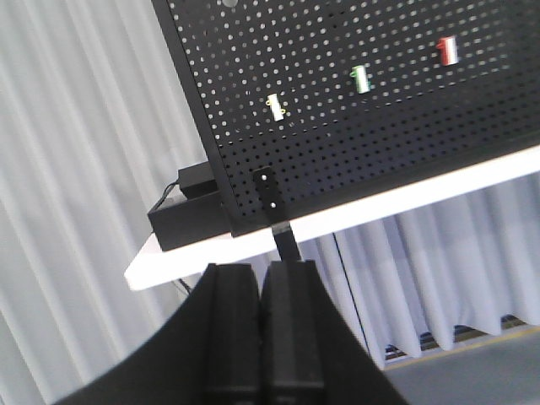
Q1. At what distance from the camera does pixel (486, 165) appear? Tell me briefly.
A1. Its depth is about 0.62 m.

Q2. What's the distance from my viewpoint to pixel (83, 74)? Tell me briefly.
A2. Roughly 1.32 m from the viewpoint.

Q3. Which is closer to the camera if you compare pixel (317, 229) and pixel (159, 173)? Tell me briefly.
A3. Looks like pixel (317, 229).

